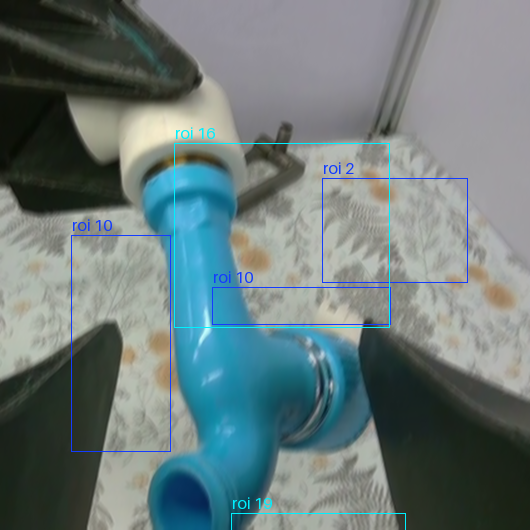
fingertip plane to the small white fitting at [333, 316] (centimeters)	21
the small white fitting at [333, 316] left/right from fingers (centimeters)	right by 10
